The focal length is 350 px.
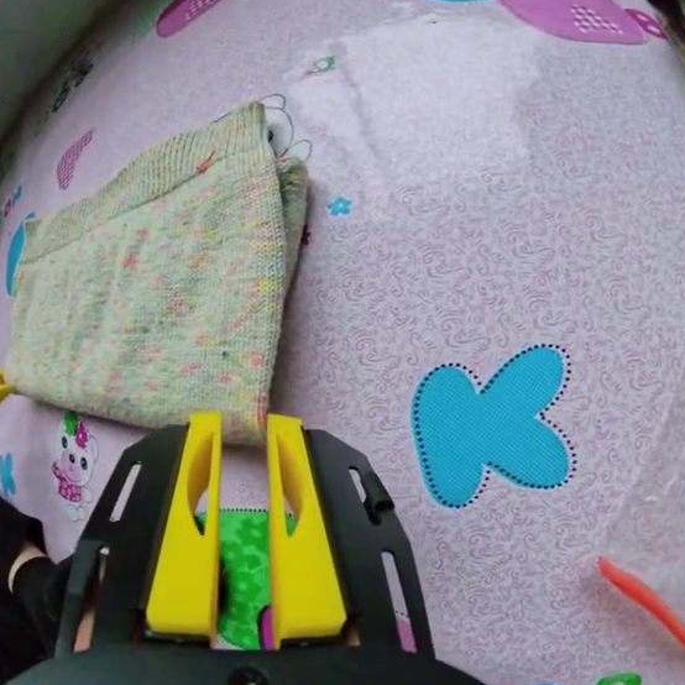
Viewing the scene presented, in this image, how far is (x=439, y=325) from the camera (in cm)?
17.8

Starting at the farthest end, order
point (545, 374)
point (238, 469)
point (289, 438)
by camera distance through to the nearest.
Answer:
point (238, 469) > point (545, 374) > point (289, 438)

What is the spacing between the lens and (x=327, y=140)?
0.211 metres

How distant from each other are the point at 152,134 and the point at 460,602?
17.17 inches

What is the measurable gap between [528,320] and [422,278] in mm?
57

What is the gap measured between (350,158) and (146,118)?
0.241m

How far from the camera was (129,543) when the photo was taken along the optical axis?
0.181ft

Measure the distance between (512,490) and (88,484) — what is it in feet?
1.156

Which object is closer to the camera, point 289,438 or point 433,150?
point 289,438

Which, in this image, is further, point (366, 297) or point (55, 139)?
point (55, 139)

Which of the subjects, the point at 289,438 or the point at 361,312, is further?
the point at 361,312

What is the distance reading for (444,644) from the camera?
150mm

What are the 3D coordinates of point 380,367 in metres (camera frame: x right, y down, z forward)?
(0.020, 0.013, 0.184)

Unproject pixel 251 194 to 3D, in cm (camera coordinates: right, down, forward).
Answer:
(-4.8, -8.7, 19.1)

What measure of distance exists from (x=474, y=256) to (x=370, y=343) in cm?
7.1

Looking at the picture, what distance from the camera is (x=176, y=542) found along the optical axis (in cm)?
5.9

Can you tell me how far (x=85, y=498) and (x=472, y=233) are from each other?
38.9 centimetres

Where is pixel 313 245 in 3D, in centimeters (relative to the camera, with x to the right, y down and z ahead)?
(-1.5, -5.7, 20.5)

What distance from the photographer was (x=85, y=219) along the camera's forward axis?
27.3cm

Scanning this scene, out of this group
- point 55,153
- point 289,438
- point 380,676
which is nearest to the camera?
point 380,676

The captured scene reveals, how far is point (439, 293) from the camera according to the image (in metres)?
0.180

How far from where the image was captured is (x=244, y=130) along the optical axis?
212 mm

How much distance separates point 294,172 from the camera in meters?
0.198
